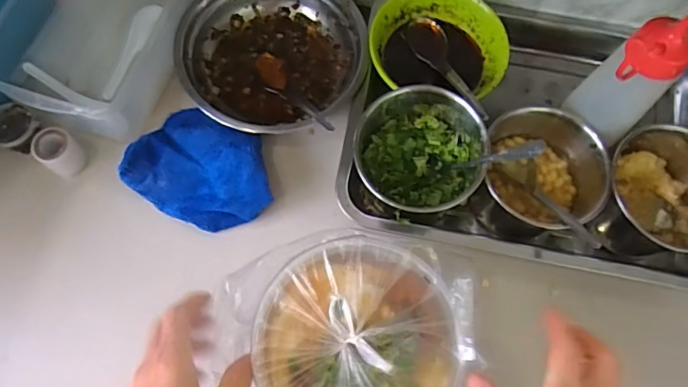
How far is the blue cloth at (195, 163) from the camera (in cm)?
51.9
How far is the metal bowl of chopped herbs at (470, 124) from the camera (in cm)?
49.8
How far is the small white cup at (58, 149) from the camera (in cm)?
51.4
